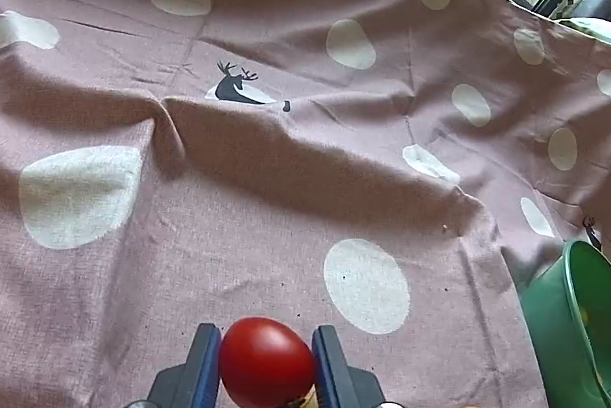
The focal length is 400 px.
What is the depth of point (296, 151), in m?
0.259
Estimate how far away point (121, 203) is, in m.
0.176
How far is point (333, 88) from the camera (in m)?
0.374
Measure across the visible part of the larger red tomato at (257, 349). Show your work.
True span ≈ 2.9 cm
Edges: (242, 318), (286, 406)
Span in pixels = sqrt((286 - 242)^2 + (406 - 318)^2) = 98 px
